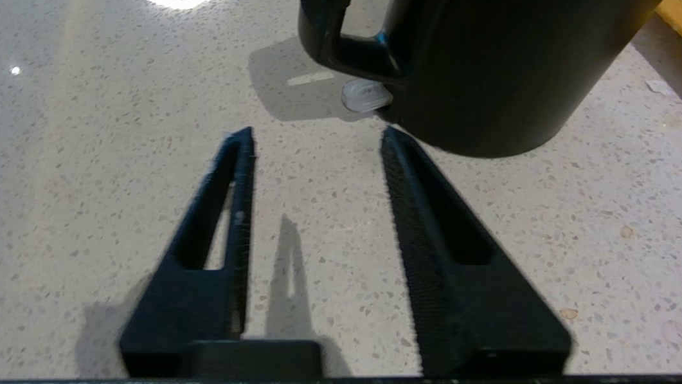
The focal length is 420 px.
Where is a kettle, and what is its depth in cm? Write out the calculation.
Location: (506, 31)
Edge pixels: (299, 39), (630, 39)
Size in pixels = 630 - 299 = 331 px
True size ≈ 15.9 cm
Distance from the camera = focal length * true size / size in pixels = 420 * 15.9 / 331 = 20.2 cm
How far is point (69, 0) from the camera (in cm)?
34.9
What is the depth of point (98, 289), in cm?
23.2
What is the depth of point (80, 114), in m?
0.29
